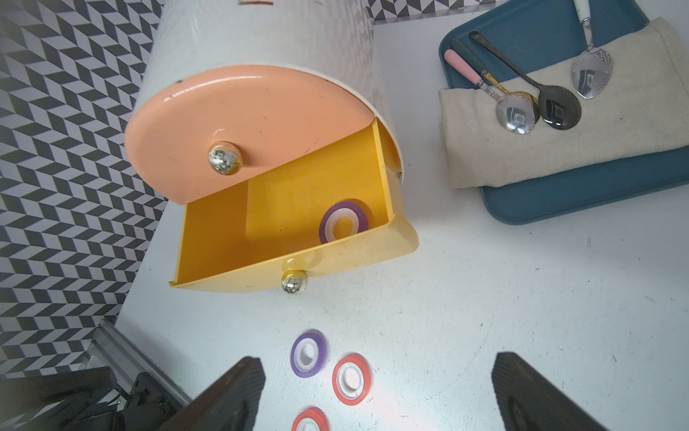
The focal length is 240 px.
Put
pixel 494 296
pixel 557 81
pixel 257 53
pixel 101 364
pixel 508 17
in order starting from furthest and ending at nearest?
pixel 101 364 → pixel 508 17 → pixel 557 81 → pixel 494 296 → pixel 257 53

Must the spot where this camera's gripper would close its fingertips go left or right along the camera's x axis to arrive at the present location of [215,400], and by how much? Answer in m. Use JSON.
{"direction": "left", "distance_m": 0.045}

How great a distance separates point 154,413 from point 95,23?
66.1cm

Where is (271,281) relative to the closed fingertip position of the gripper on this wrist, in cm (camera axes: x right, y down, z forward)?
(-9.0, 0.2, 13.9)

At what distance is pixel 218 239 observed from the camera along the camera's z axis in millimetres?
274

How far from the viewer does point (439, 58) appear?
38.3 centimetres

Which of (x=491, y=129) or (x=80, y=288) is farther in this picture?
(x=80, y=288)

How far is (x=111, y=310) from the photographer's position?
1.854 ft

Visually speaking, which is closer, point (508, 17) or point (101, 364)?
point (508, 17)

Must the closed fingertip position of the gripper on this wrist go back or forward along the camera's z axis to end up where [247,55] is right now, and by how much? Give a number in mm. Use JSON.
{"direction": "forward", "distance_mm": 47}

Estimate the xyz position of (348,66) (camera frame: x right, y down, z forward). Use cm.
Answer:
(-0.7, -10.6, 17.3)

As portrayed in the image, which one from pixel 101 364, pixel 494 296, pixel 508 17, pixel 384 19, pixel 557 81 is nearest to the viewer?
pixel 494 296

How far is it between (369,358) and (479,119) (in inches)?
12.73

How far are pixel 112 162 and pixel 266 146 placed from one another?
565 mm

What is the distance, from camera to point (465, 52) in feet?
1.159

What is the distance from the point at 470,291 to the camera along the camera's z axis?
11.15 inches

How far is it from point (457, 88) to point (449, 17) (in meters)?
0.158

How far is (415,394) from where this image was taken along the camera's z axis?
0.276 meters

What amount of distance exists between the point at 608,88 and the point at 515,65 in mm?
104

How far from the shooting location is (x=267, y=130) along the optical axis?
175 mm

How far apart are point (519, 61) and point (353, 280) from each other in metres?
0.360

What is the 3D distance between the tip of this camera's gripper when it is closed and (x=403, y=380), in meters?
0.230

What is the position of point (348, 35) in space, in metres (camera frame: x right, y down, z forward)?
(-0.008, -0.138, 0.189)

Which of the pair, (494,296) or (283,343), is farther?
(283,343)

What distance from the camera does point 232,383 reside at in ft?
0.244

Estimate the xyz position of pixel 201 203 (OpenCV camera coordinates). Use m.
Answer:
(-0.175, -0.020, 0.266)

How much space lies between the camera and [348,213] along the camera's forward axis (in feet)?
0.829
